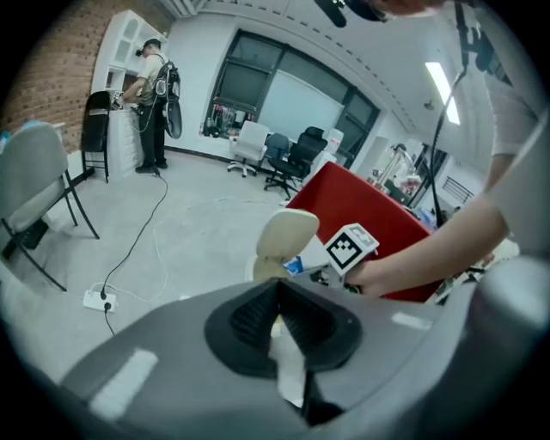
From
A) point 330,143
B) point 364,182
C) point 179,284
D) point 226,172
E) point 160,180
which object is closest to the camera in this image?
point 364,182

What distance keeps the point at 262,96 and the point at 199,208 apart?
7.644 ft

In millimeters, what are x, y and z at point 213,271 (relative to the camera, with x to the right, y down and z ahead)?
(-384, 362, 709)

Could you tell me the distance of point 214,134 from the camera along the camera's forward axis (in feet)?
6.780

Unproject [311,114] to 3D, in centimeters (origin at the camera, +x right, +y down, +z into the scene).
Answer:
(73.9, -206.8, 228.9)

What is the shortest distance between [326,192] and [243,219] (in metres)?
0.860

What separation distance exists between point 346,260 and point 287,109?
2.907 metres

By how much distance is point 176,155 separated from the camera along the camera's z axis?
1821 millimetres

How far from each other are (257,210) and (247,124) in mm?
1592

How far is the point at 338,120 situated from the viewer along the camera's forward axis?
2.411 metres

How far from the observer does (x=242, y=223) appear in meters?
1.158

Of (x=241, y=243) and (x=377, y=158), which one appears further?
(x=377, y=158)

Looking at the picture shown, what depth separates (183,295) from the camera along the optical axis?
1.744 feet

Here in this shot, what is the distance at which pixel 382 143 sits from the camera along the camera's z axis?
2.242 metres

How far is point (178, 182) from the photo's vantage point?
1.261 metres

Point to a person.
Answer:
[155, 94]

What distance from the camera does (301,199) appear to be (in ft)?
2.243

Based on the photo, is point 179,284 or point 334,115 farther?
point 334,115
